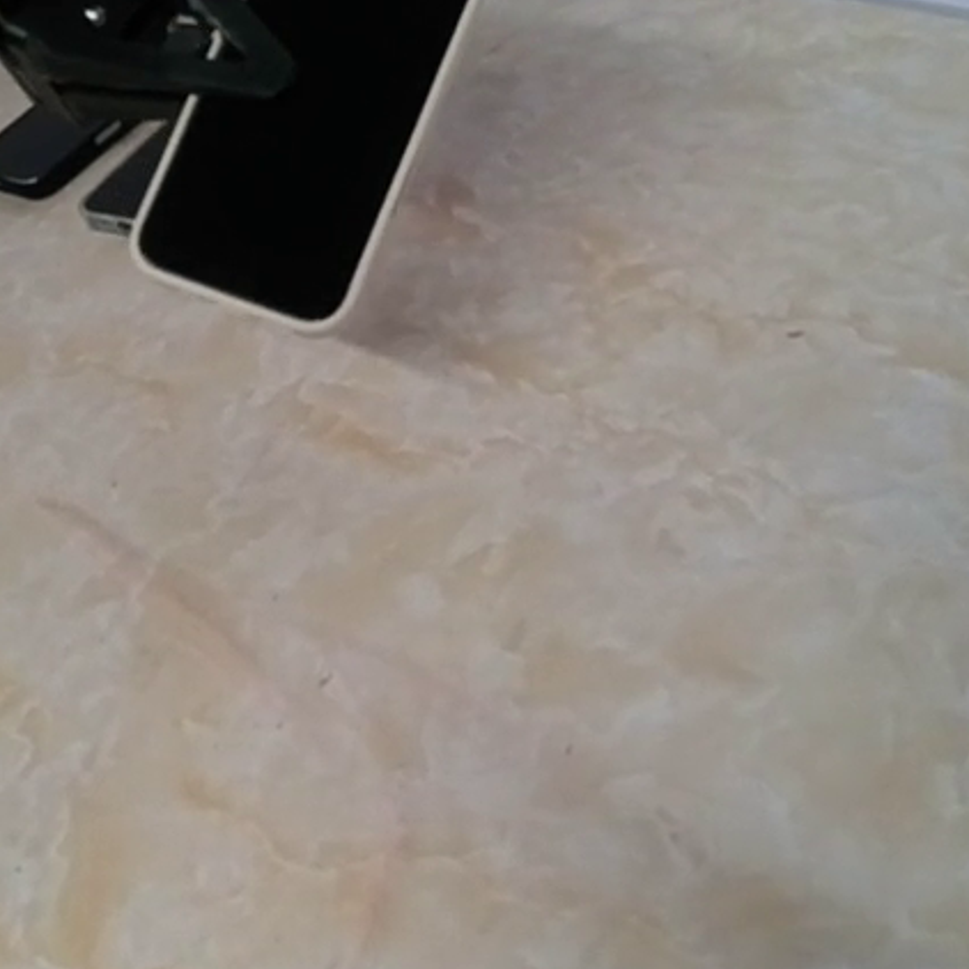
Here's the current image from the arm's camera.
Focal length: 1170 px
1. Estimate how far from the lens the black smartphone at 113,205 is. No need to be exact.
528 mm
